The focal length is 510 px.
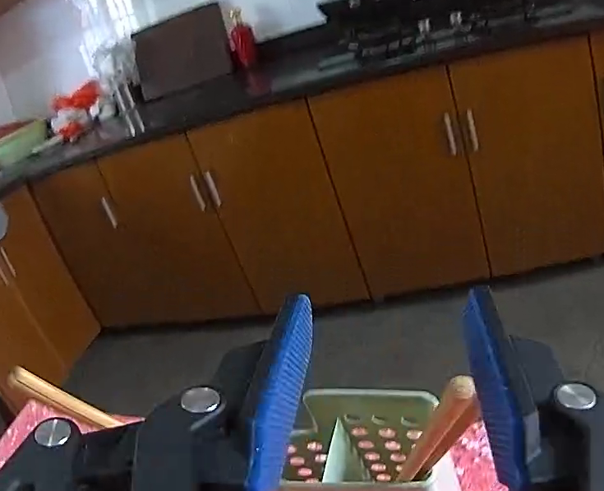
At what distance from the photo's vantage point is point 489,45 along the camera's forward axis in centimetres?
111.5

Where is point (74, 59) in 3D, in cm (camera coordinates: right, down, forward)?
(-108.0, -79.9, 206.2)

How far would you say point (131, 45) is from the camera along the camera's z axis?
1.871m

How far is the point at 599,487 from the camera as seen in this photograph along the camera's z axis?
0.182 feet

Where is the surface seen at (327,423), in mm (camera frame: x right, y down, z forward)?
(13, 110, 301)

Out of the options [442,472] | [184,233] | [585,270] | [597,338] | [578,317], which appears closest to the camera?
[442,472]

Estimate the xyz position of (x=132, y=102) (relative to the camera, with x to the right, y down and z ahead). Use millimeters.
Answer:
(-720, -565, 1973)

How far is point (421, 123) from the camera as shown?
1.266m

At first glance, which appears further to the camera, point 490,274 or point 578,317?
point 490,274

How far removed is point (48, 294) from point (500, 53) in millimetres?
1721

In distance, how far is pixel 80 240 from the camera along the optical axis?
1781mm

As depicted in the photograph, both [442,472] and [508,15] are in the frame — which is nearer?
[442,472]

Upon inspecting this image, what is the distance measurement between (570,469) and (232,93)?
60.84 inches

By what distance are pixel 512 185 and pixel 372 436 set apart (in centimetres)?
116.9

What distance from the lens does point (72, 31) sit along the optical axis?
1.999 meters

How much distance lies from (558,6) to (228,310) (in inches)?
57.21

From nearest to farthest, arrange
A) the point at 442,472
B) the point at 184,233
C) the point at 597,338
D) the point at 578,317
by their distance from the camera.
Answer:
the point at 442,472
the point at 597,338
the point at 578,317
the point at 184,233

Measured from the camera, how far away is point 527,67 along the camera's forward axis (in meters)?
1.120

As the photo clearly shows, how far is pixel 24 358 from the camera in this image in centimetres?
158.7

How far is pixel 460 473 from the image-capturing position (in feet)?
1.179

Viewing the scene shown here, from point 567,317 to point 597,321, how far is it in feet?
0.294

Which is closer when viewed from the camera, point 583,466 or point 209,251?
point 583,466
